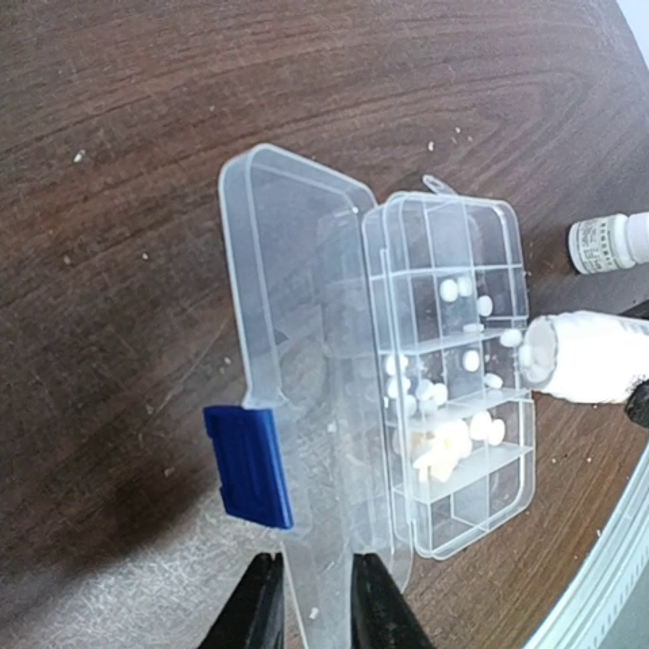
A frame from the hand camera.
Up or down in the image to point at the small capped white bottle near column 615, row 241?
Up.
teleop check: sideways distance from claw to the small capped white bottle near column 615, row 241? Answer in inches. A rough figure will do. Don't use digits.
Right six inches.
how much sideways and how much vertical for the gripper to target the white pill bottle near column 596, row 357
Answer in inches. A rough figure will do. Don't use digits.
Right four inches, then up one inch.
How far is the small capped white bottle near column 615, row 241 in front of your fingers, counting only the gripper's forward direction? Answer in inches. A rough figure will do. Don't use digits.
Five inches.
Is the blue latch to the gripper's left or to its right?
Left.
